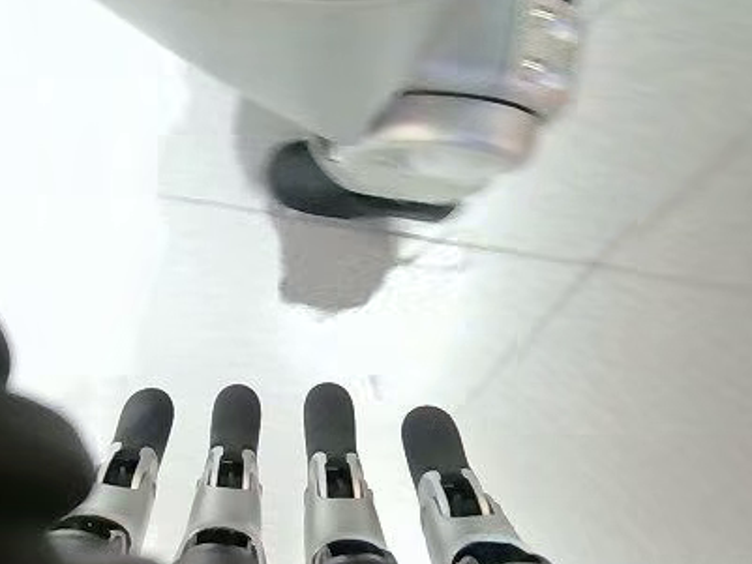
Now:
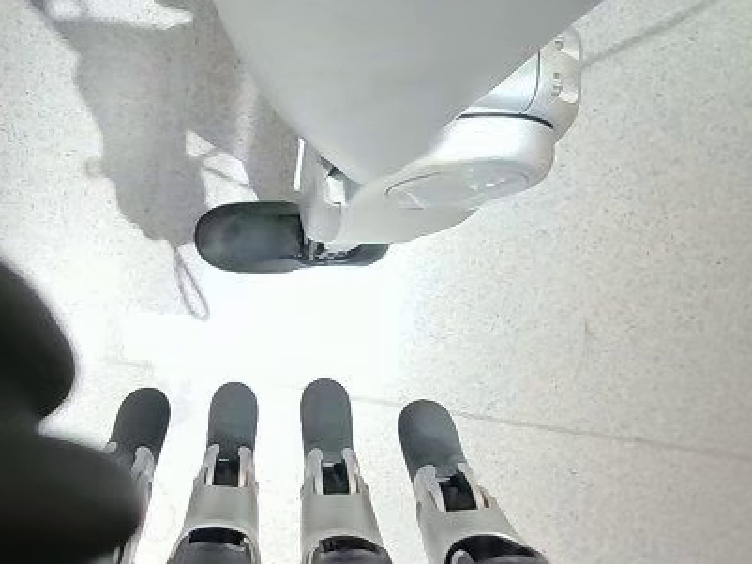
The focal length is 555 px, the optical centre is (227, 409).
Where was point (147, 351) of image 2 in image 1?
[38, 197]
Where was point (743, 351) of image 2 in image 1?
[734, 157]
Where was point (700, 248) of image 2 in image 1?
[663, 23]
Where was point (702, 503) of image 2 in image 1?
[689, 367]
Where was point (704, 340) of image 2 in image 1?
[678, 144]
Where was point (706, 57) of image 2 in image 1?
out of view
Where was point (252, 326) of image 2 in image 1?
[141, 164]
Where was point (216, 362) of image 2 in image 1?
[107, 207]
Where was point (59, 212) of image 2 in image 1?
out of view
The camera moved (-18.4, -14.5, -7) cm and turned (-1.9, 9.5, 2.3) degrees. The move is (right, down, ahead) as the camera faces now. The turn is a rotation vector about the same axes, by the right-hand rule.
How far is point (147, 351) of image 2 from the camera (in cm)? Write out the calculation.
Match in image 1: (38, 197)
Lens distortion: small
With the camera's turn undone = (38, 197) rotated by (1.9, -9.5, -2.3) degrees = (-85, 169)
Shift in x = -85 − 147 = -232 px
Pixels from centre = -85 − 227 = -312 px
Depth = (focal length × move right − pixels from centre × move ahead) ÷ shift = (555 × (-18.4) − (-312) × (-7)) ÷ (-232) = (-10212 − 2184) ÷ (-232) = -12396 ÷ (-232) = 53.4 cm
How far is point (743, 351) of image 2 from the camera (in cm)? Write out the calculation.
Match in image 1: (734, 157)
Lens distortion: too large to triangulate
Depth by eye ≈ 48.5 cm
